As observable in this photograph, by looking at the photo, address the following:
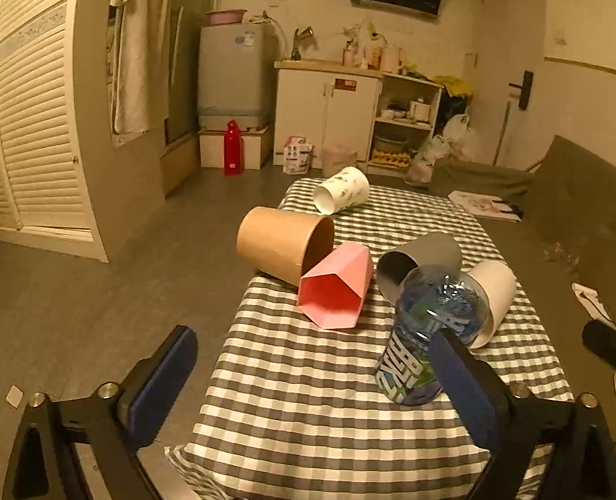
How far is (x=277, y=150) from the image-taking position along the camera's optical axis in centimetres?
207.0

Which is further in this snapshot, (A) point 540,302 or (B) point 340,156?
(B) point 340,156

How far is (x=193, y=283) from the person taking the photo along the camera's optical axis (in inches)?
40.73

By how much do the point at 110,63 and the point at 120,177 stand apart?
0.522m

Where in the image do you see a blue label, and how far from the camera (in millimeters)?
[423, 335], 173 millimeters

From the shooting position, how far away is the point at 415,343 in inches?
7.01

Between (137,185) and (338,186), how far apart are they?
3.932 ft

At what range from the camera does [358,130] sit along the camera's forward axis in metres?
1.944

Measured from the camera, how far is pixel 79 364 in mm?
660

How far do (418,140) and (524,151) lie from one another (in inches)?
38.34

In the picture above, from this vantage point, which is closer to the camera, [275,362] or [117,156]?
[275,362]

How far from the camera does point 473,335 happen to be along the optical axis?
159 millimetres

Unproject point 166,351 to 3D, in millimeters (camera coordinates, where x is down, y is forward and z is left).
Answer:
(34, 84, 47)

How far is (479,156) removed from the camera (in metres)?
1.763

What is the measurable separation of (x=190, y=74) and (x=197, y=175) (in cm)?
73.4

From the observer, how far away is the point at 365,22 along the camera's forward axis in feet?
5.834

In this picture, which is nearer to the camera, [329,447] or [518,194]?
[329,447]

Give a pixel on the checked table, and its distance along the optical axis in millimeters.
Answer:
(303, 396), 221 millimeters

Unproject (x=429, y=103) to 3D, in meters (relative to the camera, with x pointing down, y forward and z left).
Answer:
(-1.163, 1.945, -0.959)
